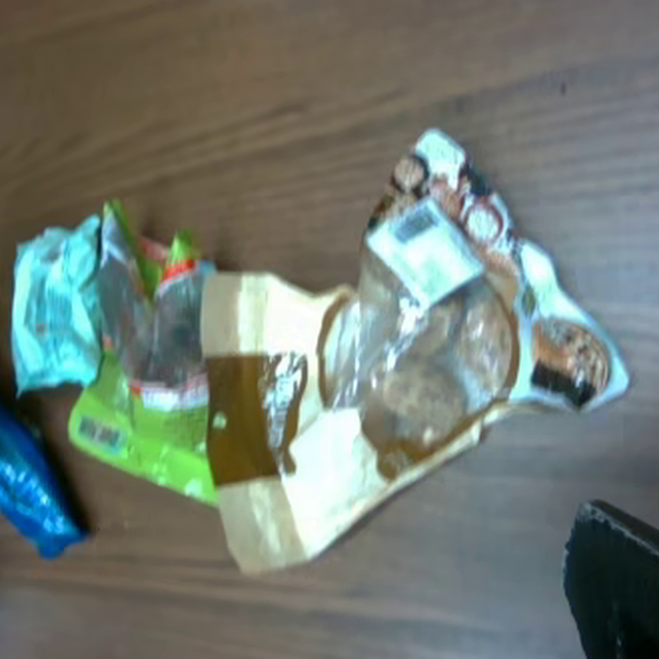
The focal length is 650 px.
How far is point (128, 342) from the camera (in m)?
0.387
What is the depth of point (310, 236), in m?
0.394
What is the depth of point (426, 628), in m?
0.340
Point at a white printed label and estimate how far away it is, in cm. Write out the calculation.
Position in the image: (418, 242)
Endpoints: (399, 216), (450, 292)
Apparent size = √((450 - 399)² + (292 - 216)²) = 92 px
Real size ≈ 4.6 cm
Depth = focal length × real size / apparent size = 650 × 4.6 / 92 = 32.5 cm
